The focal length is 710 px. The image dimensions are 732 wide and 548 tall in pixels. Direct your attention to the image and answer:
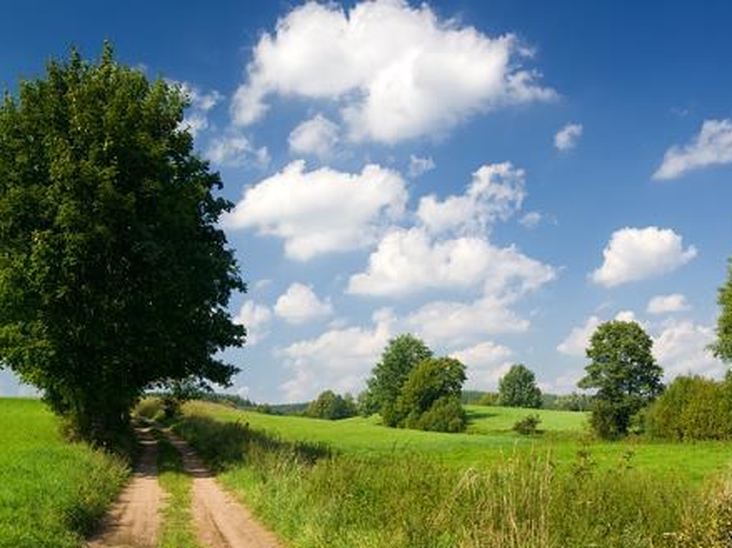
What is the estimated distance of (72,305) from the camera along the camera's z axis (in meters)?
29.4

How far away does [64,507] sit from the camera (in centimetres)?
1587

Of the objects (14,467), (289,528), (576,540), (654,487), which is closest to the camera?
(576,540)

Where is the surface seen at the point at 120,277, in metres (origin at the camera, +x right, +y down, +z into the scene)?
(-10.14, 0.14, 30.09)

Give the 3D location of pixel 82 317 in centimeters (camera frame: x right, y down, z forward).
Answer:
(-1148, 176, 2955)

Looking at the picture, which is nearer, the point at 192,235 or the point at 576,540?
the point at 576,540

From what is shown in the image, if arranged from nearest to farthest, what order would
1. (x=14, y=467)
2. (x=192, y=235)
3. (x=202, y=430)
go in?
(x=14, y=467) < (x=192, y=235) < (x=202, y=430)

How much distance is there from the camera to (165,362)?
108ft

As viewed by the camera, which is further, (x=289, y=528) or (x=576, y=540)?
(x=289, y=528)

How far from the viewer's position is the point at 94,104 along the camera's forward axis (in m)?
30.6

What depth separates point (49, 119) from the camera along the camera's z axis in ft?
99.6

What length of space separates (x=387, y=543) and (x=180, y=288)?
2108 centimetres

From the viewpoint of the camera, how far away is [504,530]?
34.5 ft

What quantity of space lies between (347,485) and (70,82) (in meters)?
23.6

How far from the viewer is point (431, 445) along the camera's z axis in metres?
53.8

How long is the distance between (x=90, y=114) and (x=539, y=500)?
25081 mm

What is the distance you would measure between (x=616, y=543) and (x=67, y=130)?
27.5m

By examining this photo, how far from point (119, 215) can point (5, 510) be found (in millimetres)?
15957

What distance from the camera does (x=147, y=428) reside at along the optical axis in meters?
56.7

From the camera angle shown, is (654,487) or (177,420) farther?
(177,420)

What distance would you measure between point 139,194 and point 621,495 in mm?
23825

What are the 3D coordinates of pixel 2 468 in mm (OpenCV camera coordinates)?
(-10311, 5553, 20830)

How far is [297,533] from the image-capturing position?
1438 centimetres
